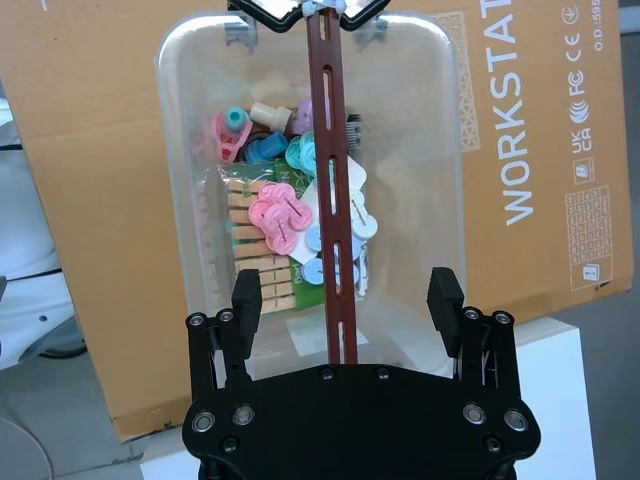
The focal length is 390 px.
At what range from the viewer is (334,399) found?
113 mm

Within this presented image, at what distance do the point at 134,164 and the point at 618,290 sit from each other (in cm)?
60.9

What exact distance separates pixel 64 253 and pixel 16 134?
19.6 centimetres

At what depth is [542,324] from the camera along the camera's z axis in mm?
486

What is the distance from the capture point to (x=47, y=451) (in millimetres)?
882

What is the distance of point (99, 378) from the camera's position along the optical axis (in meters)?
0.40

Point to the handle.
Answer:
[332,180]

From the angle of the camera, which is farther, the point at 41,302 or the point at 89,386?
the point at 89,386

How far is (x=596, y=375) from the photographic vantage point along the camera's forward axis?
3.938ft

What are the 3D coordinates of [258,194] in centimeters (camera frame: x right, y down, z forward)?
(-5.4, -4.2, 36.2)

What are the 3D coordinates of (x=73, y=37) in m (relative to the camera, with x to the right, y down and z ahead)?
(-0.225, -0.187, 0.357)

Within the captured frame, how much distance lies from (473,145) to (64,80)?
1.392 feet

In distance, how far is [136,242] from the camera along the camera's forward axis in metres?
0.39

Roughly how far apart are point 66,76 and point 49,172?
0.297 feet

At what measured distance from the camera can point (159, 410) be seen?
0.41 meters

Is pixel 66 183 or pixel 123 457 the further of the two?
pixel 123 457

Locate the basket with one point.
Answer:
(181,150)

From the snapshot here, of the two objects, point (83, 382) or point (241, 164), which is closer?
point (241, 164)

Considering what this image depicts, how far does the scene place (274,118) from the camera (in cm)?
37.2
